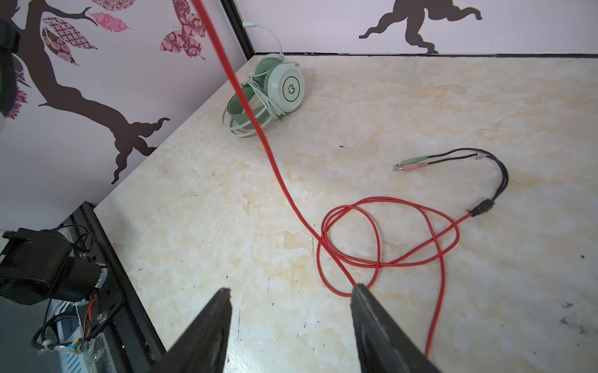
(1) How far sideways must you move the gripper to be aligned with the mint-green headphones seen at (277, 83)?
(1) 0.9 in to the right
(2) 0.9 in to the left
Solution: (2) 0.9 in to the left
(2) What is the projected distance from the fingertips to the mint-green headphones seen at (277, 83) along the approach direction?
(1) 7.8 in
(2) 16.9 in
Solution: (2) 16.9 in
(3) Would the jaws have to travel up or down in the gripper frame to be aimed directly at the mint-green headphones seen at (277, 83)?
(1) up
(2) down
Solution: (1) up
